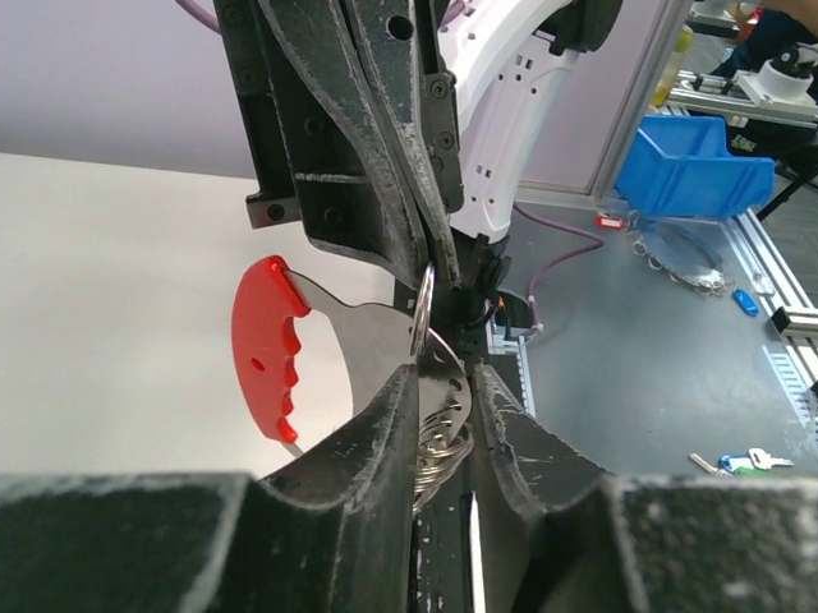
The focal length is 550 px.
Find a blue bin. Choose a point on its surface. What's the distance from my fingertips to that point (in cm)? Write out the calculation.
Where the fingertips would meet: at (444, 374), depth ≈ 14.9 cm
Blue bin: at (683, 179), depth ≈ 85.2 cm
Forward = object depth − fingertip depth = 85.2 − 14.9 = 70.3 cm
Right of the fingertips ≈ 36.4 cm
Down from the fingertips ≈ -21.9 cm
Total distance = √(forward² + right² + down²) = √(70.3² + 36.4² + (-21.9)²) = 82.1 cm
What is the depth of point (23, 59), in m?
0.742
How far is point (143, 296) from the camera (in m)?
0.644
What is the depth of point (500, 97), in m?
0.500
